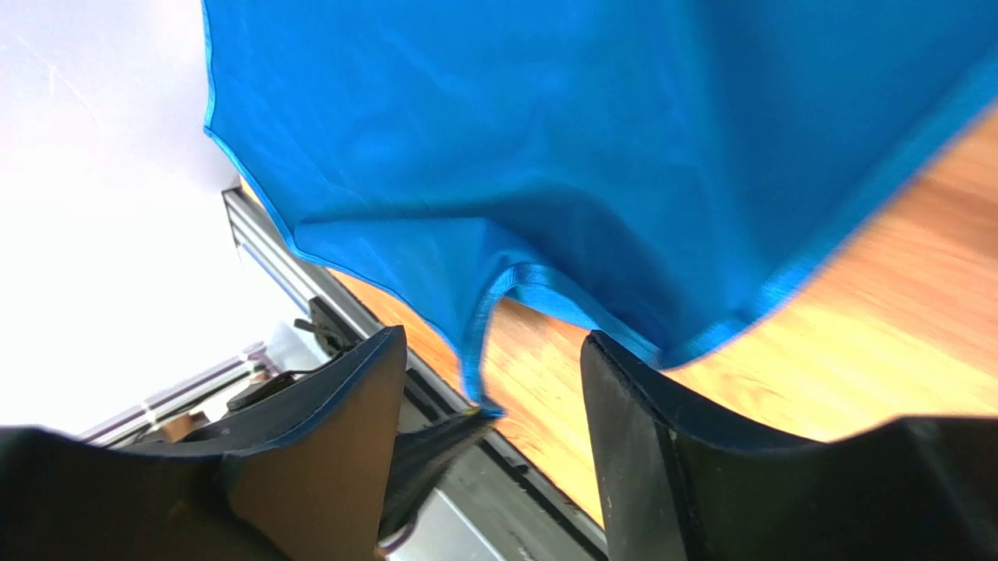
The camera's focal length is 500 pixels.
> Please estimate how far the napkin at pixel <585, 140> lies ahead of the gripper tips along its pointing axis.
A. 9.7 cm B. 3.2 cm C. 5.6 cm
A.
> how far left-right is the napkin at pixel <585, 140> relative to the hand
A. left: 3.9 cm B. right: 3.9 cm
B.
